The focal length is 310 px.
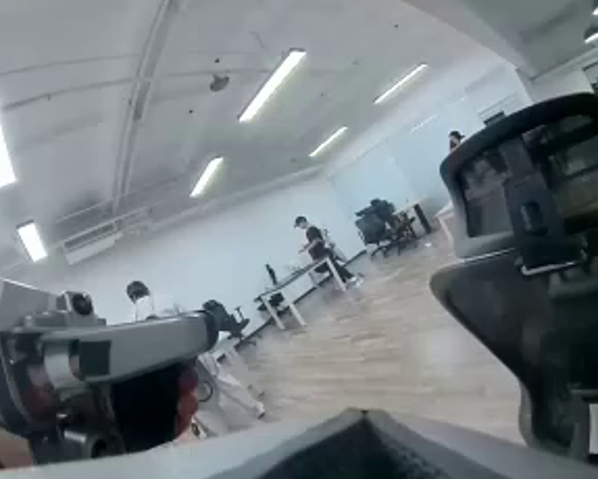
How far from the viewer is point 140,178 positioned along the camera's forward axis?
18.575 ft

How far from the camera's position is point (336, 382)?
2.717 m

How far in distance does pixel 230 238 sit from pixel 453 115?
203.33 inches

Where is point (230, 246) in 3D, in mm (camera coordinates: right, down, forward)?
(-1392, 142, 6432)

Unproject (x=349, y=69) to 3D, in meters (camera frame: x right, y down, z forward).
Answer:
(0.865, -3.307, 5.669)

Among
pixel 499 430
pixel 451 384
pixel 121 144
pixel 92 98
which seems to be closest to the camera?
pixel 499 430

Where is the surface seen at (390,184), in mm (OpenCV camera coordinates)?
(1898, -1184, 6370)

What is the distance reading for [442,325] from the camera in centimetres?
255.4

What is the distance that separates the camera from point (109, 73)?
9.427 feet

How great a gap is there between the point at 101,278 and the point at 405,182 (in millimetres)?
6183

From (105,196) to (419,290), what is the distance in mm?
5222

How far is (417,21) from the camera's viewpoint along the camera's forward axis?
4823 millimetres

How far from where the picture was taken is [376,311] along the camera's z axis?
154.49 inches

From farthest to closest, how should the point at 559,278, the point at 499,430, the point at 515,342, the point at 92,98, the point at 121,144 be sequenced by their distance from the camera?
the point at 121,144 > the point at 92,98 > the point at 499,430 > the point at 515,342 > the point at 559,278

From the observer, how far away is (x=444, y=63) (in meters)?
5.674

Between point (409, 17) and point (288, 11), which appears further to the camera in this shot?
point (409, 17)

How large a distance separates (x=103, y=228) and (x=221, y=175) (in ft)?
8.138

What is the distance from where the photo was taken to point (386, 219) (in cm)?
617.2

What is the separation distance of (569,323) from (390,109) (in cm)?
669.4

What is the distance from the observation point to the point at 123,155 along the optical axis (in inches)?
167.83

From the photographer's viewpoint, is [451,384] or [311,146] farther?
[311,146]

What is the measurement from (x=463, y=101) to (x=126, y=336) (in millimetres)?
6938

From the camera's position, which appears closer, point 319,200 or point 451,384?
point 451,384
